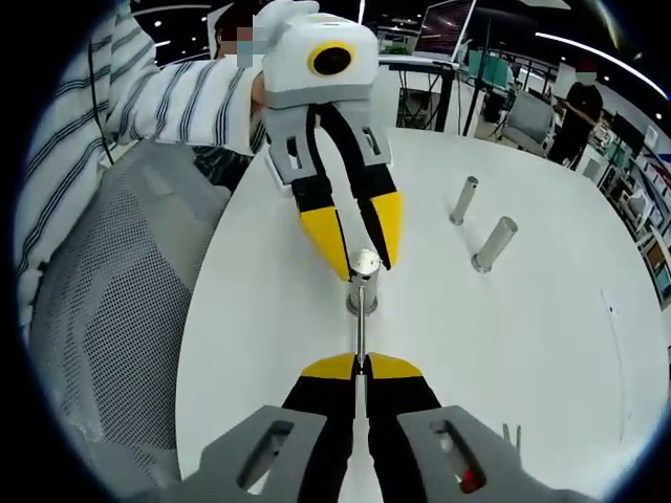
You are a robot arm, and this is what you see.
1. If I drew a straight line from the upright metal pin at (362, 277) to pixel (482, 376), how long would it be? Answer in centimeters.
Close to 14 centimeters.
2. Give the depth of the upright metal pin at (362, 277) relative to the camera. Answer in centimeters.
That's 14 centimeters.
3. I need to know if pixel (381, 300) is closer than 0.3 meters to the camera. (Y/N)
Y
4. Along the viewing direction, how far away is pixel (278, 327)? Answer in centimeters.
Somewhere near 18 centimeters.
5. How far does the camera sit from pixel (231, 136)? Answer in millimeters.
Somewhere near 170 millimeters.
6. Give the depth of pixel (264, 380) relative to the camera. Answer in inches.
Maybe 6 inches.
